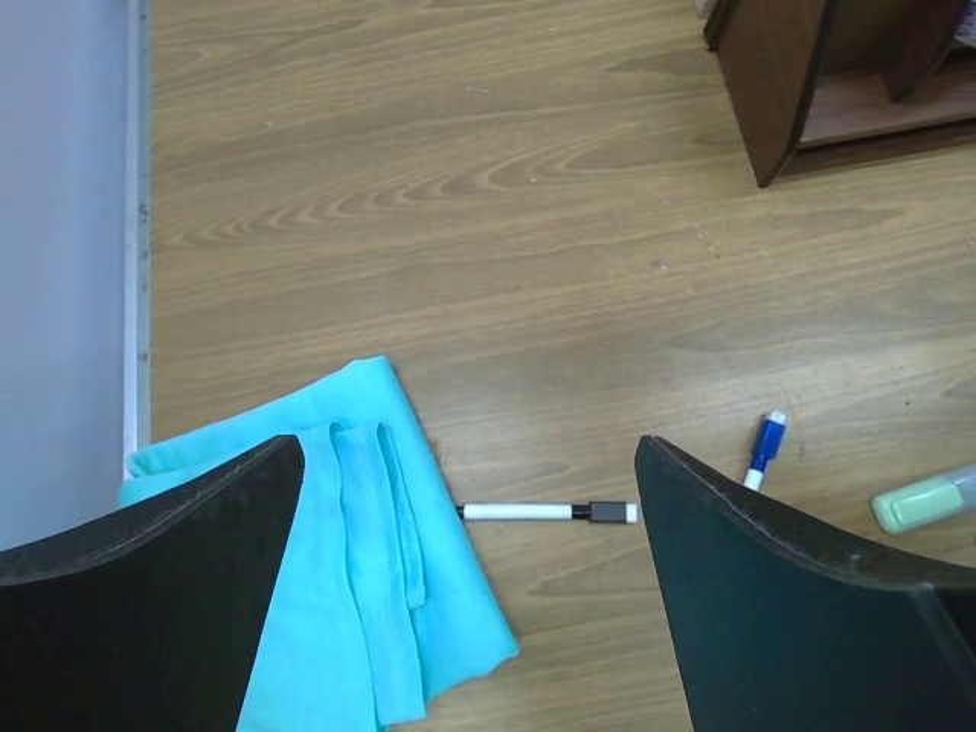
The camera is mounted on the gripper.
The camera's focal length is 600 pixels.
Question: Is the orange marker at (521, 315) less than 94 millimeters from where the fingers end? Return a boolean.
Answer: I'd need a view that shows the orange marker, and this one doesn't.

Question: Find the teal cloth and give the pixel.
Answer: (351, 565)

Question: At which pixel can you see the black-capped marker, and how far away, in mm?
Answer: (549, 513), 369 millimeters

